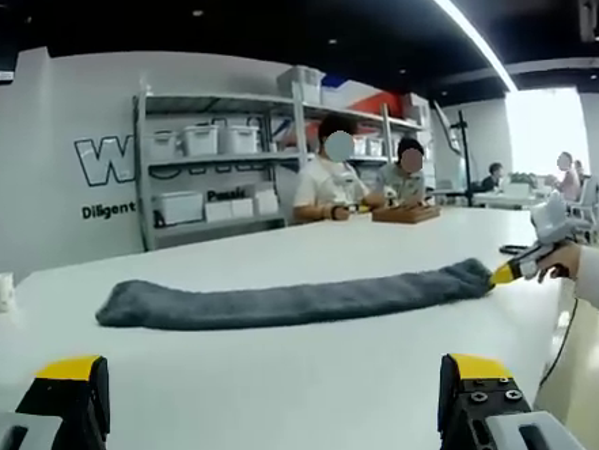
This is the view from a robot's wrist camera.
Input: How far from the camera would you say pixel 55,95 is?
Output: Approximately 1.75 m.
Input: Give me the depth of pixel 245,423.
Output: I'd say 0.21 m.
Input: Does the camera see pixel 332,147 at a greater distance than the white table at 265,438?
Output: Yes.
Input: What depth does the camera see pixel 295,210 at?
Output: 1.72 m.
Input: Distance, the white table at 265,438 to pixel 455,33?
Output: Estimated: 4.32 m.
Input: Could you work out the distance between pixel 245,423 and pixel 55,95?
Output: Around 3.04 m, point to point.
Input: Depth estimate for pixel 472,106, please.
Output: Roughly 5.05 m.
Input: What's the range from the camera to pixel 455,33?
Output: Around 2.77 m.
